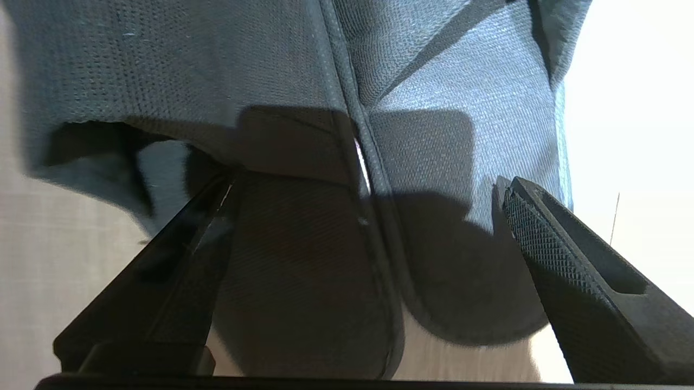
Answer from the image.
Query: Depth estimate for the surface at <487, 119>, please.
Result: approximately 14.4 centimeters
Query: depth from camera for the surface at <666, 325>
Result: approximately 7.4 centimeters
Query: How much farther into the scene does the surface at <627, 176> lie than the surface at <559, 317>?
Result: approximately 5.8 centimeters
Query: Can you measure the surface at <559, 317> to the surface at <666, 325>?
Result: approximately 2.5 centimeters
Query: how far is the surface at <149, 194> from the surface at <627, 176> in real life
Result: approximately 20.0 centimeters
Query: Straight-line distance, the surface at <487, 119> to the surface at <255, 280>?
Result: approximately 11.7 centimeters
